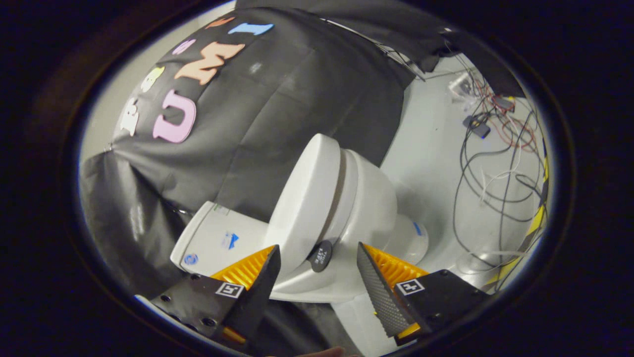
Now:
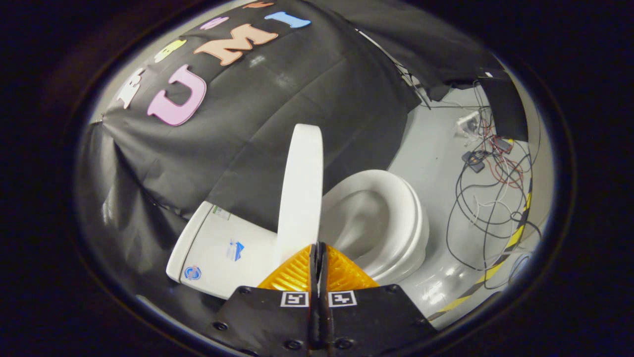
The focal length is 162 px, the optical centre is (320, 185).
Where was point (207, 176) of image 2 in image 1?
[214, 181]
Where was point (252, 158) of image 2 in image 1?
[248, 159]
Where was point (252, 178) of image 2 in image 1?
[251, 177]
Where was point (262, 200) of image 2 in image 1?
[262, 195]
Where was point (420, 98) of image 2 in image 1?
[413, 73]
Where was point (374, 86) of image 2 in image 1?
[353, 68]
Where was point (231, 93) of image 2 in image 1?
[217, 107]
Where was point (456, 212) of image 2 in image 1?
[463, 190]
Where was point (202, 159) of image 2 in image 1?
[207, 166]
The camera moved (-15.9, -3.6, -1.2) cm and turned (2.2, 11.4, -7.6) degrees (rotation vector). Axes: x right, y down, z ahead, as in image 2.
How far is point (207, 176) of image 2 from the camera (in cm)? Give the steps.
Same point in image 1: (214, 181)
Lens distortion: too large to triangulate
Depth by eye ≈ 57.2 cm
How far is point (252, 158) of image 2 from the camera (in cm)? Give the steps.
Same point in image 1: (248, 159)
Lens distortion: too large to triangulate
Depth by eye ≈ 61.6 cm
